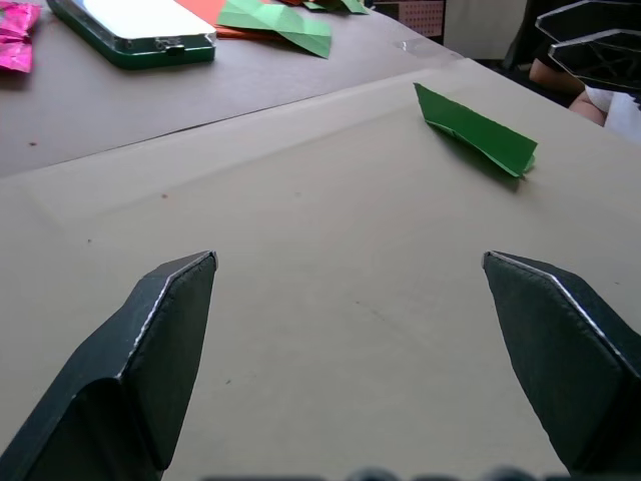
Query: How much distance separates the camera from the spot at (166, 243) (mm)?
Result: about 230 mm
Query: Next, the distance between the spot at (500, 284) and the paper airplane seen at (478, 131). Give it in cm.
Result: about 31.9 cm
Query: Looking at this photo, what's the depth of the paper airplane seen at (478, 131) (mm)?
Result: about 374 mm
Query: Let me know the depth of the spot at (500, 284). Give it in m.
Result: about 0.096 m
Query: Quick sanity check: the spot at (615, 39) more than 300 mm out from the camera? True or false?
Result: false
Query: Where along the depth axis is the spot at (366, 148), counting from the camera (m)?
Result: about 0.356 m
